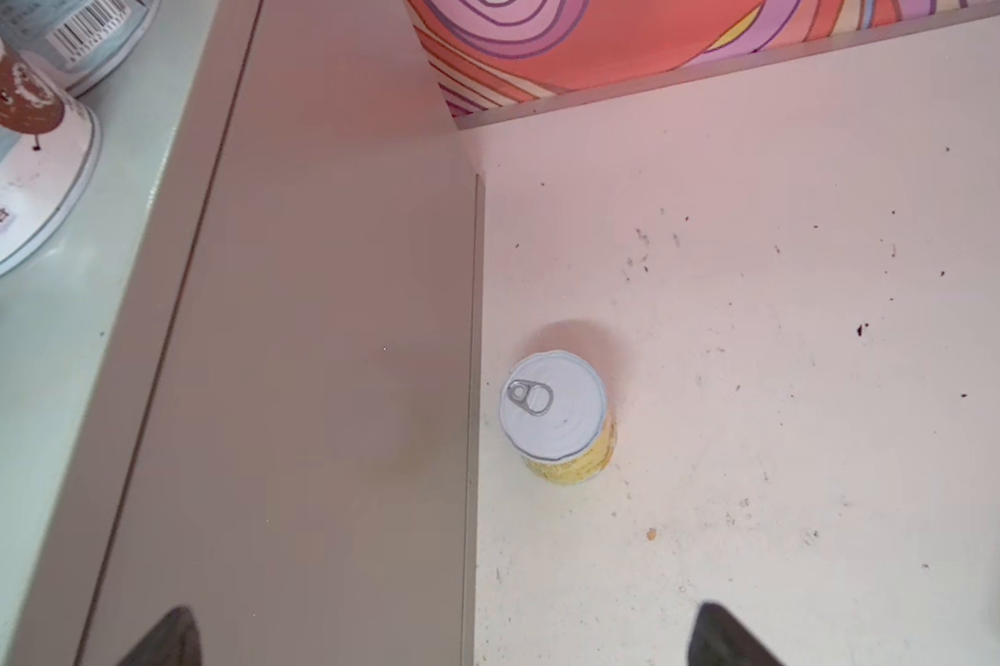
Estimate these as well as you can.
forward reach from the jaw tips to the yellow can: 27.2 centimetres.
required lateral move for the yellow can: Right.
